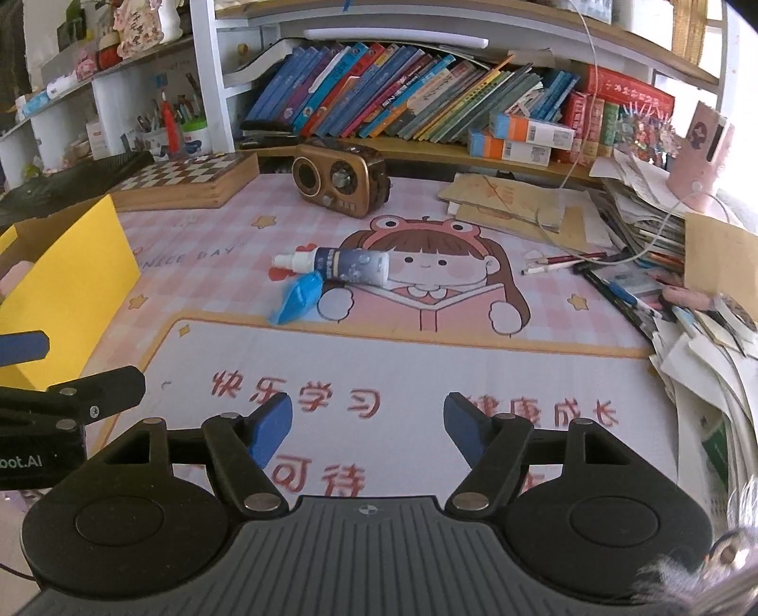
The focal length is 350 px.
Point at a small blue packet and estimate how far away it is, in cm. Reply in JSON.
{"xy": [296, 297], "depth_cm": 29.9}
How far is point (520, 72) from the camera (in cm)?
46.6
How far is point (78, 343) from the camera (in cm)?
26.8
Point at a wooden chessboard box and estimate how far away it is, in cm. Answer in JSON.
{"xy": [190, 183], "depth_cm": 48.3}
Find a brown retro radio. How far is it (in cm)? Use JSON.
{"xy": [340, 179], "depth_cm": 41.9}
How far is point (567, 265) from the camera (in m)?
0.37
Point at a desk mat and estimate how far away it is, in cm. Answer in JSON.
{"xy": [408, 360], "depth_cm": 28.4}
